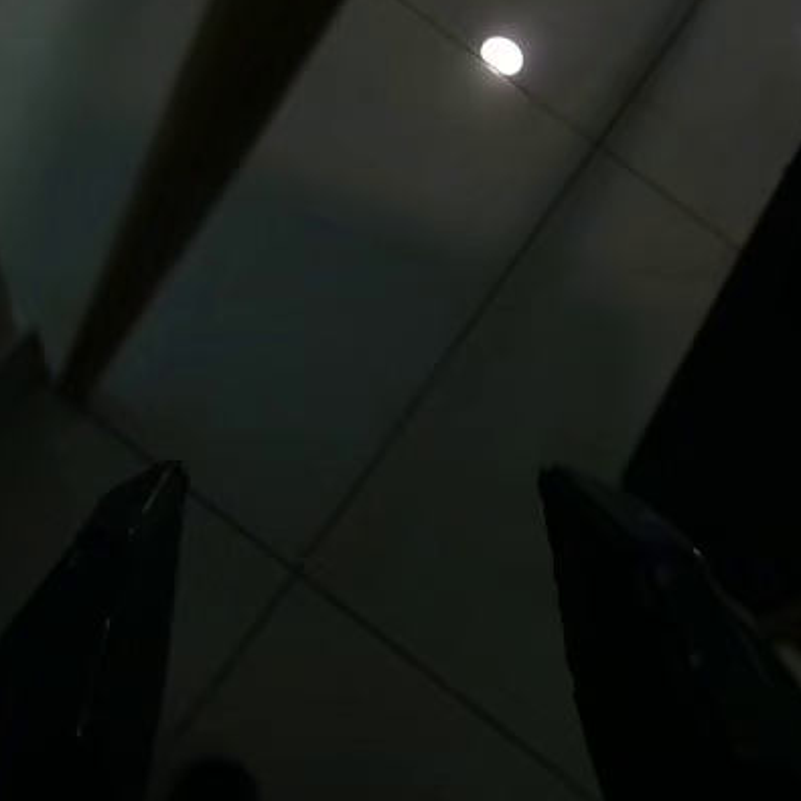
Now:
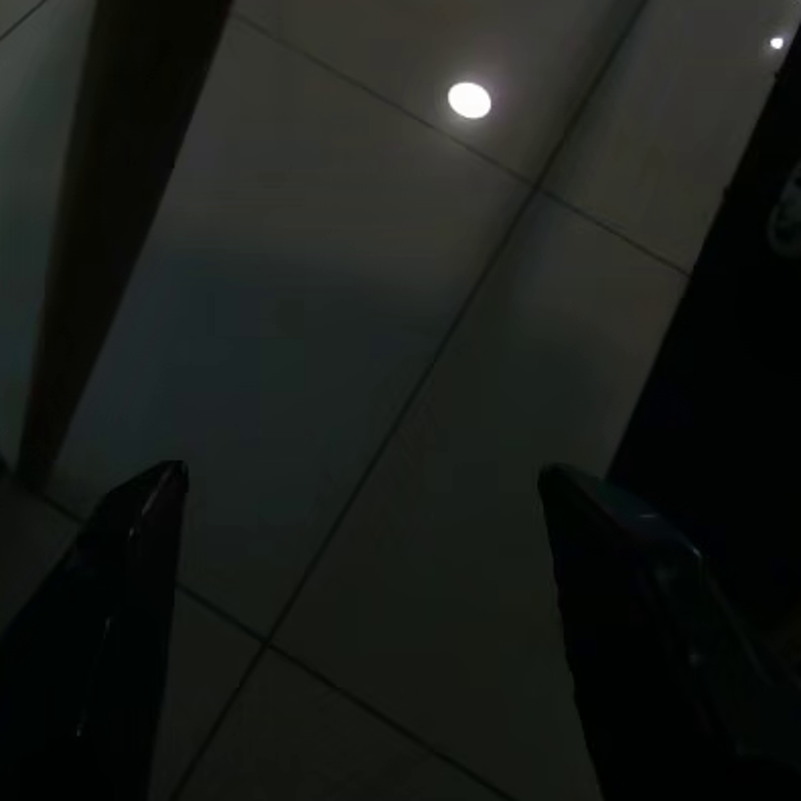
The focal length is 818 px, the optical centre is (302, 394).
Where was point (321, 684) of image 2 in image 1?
[349, 621]
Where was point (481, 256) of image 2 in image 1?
[537, 209]
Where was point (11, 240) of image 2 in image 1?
[61, 143]
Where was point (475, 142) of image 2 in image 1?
[537, 91]
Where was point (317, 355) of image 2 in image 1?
[366, 294]
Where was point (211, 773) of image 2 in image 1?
[236, 698]
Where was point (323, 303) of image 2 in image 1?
[375, 240]
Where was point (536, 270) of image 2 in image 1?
[590, 229]
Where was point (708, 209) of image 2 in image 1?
[766, 185]
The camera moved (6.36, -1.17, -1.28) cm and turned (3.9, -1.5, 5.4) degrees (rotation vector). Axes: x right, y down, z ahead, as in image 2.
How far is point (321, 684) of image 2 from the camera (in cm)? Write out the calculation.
In image 1: (349, 621)
Lens distortion: small
Corrected for the turn = (349, 621) rotated by (-3.9, 1.5, -5.4) degrees = (396, 676)
Shift in x = 396 - 321 = 75 px
Pixels from centre = 396 - 302 = 94 px
Depth = (focal length × move right - pixels from centre × move ahead) / shift = (818 × 6.36 - 94 × (-1.28)) / 75 = (5202.48 - (-120.32)) / 75 = 5322.8 / 75 = 71.0 cm
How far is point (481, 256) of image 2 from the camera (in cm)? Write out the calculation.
In image 1: (537, 209)
Lens distortion: small
Corrected for the turn = (537, 209) rotated by (-3.9, 1.5, -5.4) degrees = (541, 243)
Shift in x = 541 - 481 = 60 px
Pixels from centre = 541 - 302 = 239 px
Depth = (focal length × move right - pixels from centre × move ahead) / shift = (818 × 6.36 - 239 × (-1.28)) / 60 = (5202.48 - (-305.92)) / 60 = 5508.4 / 60 = 91.8 cm
